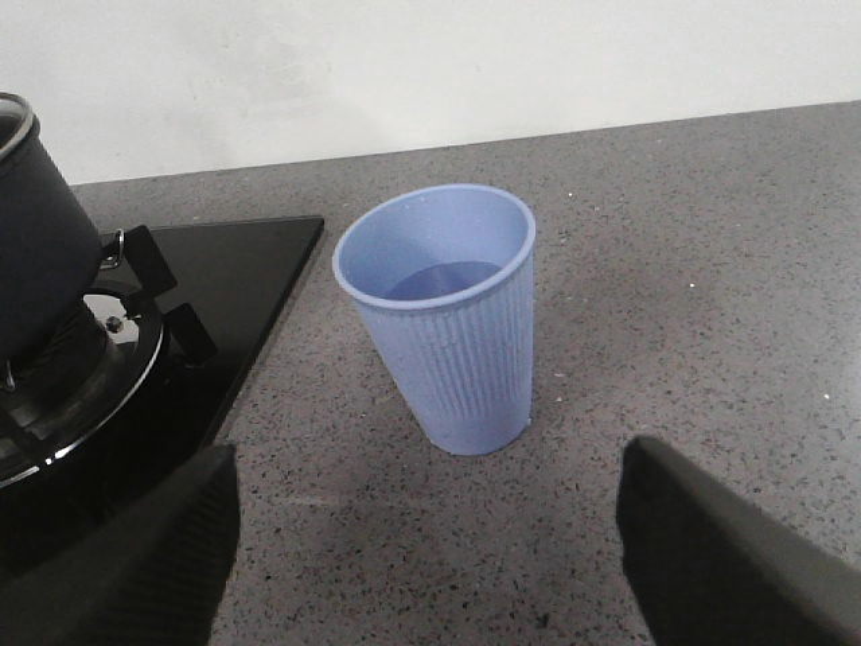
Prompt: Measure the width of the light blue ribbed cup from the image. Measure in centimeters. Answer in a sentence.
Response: The light blue ribbed cup is roughly 7.0 cm across.

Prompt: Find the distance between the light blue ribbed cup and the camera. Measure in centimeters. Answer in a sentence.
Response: The depth of the light blue ribbed cup is 31.1 cm.

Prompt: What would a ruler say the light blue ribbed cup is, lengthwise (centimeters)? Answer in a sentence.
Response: Measured end to end, the light blue ribbed cup is approximately 11.6 cm.

